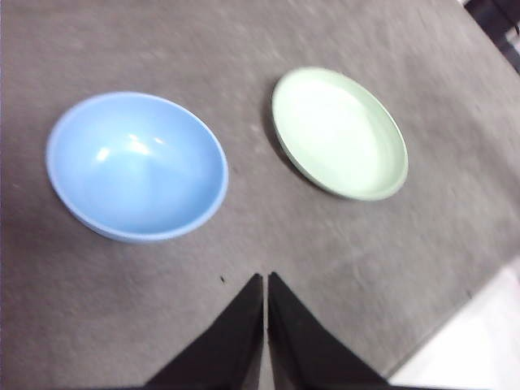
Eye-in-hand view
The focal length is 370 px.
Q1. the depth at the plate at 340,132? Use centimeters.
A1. 49.9 centimeters.

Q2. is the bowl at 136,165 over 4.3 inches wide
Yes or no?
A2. Yes.

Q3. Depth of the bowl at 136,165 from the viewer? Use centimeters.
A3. 34.0 centimeters.

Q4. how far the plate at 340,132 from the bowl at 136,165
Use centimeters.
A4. 27.7 centimeters.

